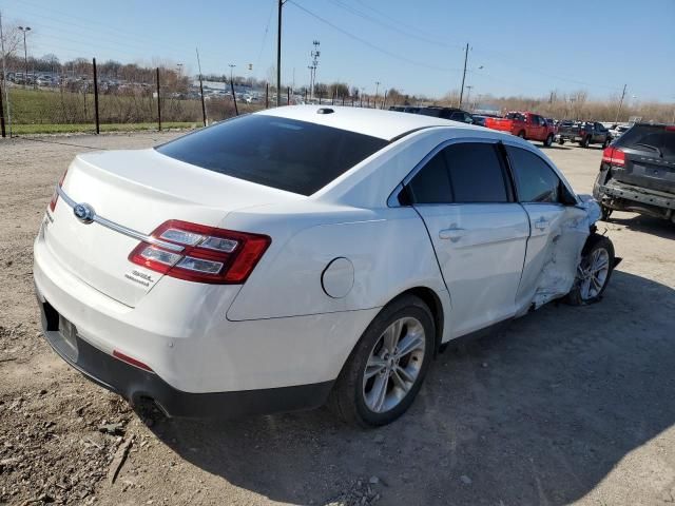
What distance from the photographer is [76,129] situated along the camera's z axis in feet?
62.5

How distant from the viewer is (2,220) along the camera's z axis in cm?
612

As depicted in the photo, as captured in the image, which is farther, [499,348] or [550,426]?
[499,348]

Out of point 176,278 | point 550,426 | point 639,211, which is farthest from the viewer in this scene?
point 639,211

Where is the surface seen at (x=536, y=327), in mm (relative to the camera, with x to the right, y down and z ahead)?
(1717, 642, 4723)

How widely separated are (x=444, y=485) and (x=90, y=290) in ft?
6.17

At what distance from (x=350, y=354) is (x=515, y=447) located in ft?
3.63

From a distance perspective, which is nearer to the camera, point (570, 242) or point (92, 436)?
point (92, 436)

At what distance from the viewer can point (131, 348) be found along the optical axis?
2.23 meters

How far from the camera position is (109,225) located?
237 cm

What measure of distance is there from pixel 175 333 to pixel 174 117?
27.6 metres

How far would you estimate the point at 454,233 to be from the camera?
3.12 meters

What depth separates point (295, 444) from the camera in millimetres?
2826

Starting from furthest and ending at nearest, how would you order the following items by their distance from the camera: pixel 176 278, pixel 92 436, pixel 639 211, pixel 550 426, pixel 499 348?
pixel 639 211 → pixel 499 348 → pixel 550 426 → pixel 92 436 → pixel 176 278

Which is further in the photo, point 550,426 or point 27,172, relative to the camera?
point 27,172

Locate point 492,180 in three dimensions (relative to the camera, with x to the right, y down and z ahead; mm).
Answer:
(1035, -484, 3662)

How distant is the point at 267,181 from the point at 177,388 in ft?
3.58

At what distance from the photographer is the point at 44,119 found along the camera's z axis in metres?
20.9

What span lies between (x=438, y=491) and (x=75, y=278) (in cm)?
195

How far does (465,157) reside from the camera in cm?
346

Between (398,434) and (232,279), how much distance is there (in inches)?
56.3

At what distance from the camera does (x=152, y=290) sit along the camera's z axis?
2186 mm

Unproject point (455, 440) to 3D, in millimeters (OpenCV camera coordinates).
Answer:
(643, 1024, 2990)
